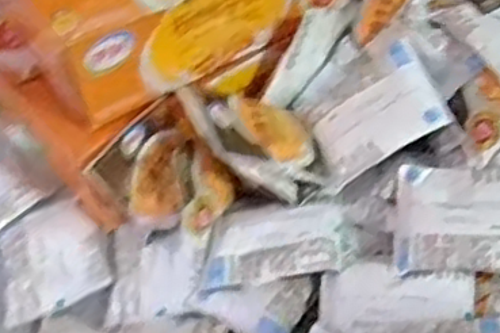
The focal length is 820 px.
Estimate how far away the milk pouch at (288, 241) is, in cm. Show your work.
Endpoints: (206, 257), (354, 231)
Real span: about 13.9 cm
Span in pixels = sqrt((354 - 206)^2 + (257 - 231)^2) = 150 px
Distance = focal length * real span / span in pixels = 820 * 13.9 / 150 = 76.0 cm
